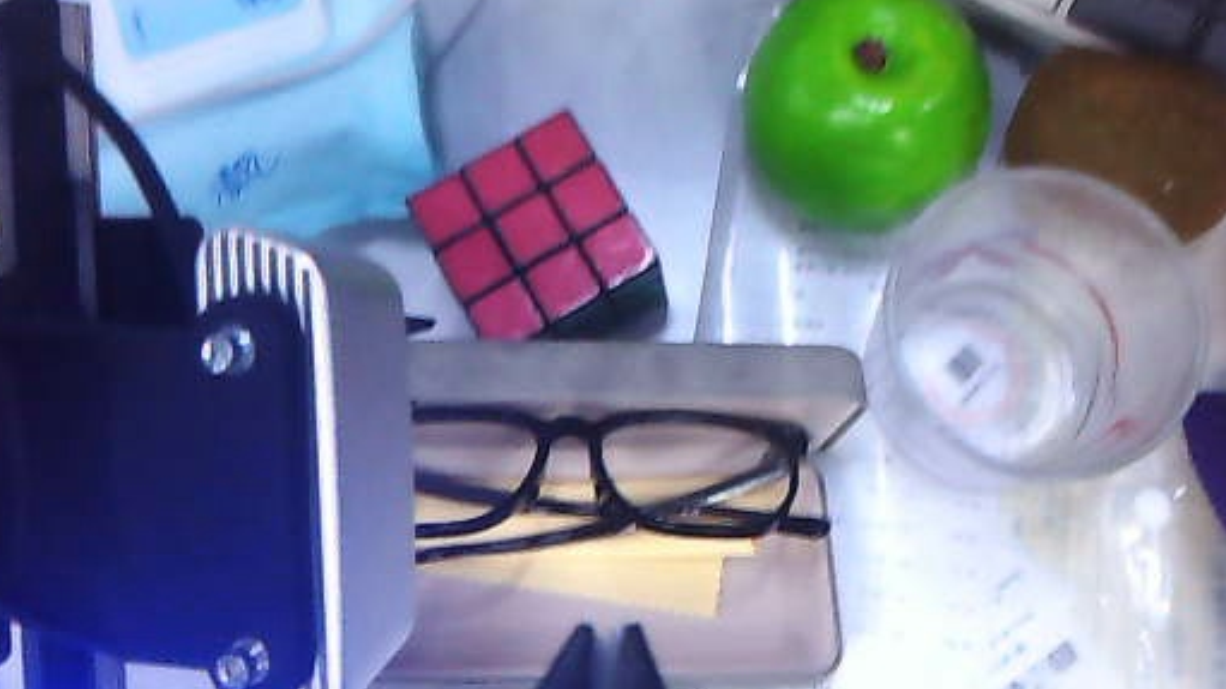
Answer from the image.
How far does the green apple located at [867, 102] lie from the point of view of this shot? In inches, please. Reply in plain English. The range from the camera to the green apple located at [867, 102] is 12.5 inches.
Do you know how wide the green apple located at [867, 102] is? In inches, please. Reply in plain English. The green apple located at [867, 102] measures 3.0 inches across.
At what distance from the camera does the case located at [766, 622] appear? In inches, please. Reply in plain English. The distance between the camera and the case located at [766, 622] comes out to 13.4 inches.
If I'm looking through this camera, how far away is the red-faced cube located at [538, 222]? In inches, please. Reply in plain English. From the look of it, the red-faced cube located at [538, 222] is 12.8 inches from the camera.
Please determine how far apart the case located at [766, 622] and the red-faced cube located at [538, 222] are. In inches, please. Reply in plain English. The red-faced cube located at [538, 222] lies at a distance from the case located at [766, 622] of about 5.6 inches.
